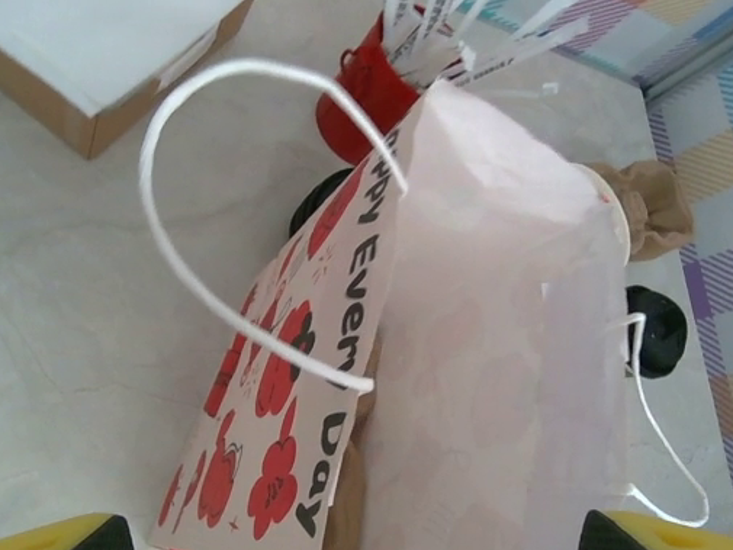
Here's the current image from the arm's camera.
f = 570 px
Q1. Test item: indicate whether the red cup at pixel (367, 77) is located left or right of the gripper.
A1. I'm going with right.

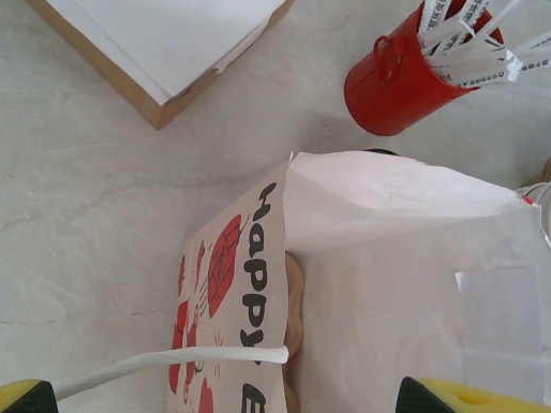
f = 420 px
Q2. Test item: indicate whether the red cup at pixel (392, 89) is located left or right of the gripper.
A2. I'm going with right.

